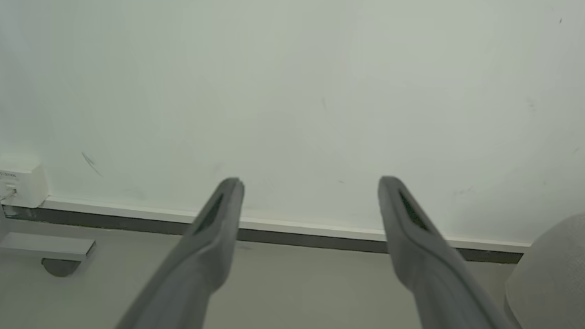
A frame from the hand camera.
From where the picture was taken, the point at x=439, y=25 is about 595 mm away.
Measured from the camera, the point at x=473, y=186 is 772 mm away.
Comparing the point at x=524, y=249 with the point at x=70, y=270, the object at greater depth is the point at x=524, y=249.
Along the camera's viewing axis, the point at x=359, y=169 is 744 mm out.
Seen from the camera, the point at x=566, y=316 lies at a depth of 502 mm.
